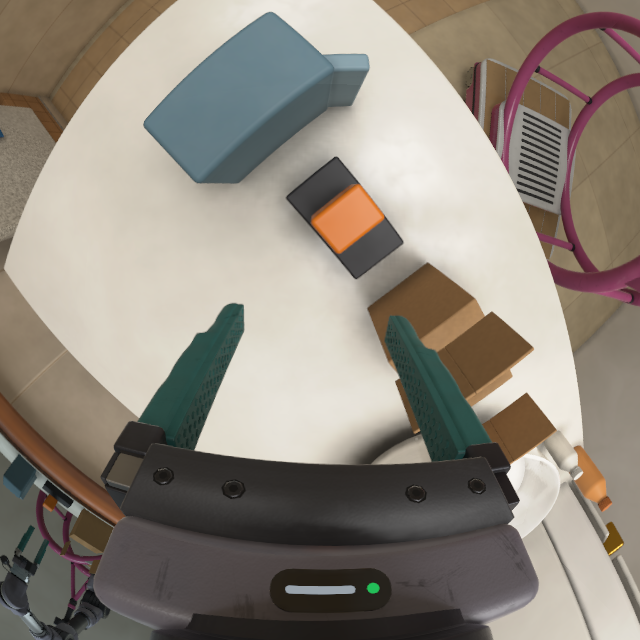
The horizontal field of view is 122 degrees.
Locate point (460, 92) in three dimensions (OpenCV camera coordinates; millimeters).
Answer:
(598, -968, 923)

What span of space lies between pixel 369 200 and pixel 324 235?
0.163 ft

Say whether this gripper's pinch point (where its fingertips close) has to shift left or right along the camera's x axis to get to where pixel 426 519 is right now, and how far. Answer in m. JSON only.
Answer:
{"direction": "right", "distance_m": 0.023}

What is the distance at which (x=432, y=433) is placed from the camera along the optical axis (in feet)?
0.309

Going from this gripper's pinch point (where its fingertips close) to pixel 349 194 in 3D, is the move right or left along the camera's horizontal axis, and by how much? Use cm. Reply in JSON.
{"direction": "right", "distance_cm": 2.7}

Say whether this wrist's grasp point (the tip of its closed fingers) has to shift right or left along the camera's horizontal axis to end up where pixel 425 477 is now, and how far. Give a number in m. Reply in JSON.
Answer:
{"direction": "right", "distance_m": 0.025}

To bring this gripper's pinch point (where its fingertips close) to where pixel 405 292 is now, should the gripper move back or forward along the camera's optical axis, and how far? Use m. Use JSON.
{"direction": "forward", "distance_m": 0.174}

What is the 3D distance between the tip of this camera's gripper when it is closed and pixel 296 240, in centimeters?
20.5

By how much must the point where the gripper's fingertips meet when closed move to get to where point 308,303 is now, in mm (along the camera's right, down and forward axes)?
(-12, -23, 214)

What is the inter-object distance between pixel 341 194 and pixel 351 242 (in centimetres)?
4.4

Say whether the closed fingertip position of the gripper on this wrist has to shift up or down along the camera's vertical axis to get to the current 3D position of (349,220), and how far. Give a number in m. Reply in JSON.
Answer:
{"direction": "up", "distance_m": 0.087}

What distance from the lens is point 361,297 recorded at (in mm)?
380

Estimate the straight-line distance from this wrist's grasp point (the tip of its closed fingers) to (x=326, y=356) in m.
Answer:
0.253

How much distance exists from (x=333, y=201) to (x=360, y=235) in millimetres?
38

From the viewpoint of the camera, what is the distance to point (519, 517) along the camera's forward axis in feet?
1.960

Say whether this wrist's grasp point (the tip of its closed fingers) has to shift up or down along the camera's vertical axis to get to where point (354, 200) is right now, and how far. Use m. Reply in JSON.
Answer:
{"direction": "up", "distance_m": 0.103}

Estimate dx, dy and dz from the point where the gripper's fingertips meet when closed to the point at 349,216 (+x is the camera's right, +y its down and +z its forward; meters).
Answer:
(0.027, -0.090, 0.078)

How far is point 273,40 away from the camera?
15.2 cm

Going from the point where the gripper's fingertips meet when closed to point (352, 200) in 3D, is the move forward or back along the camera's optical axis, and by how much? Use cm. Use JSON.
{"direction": "forward", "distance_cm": 7.2}

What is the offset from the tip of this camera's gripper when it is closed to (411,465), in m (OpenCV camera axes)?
(0.023, 0.031, -0.108)
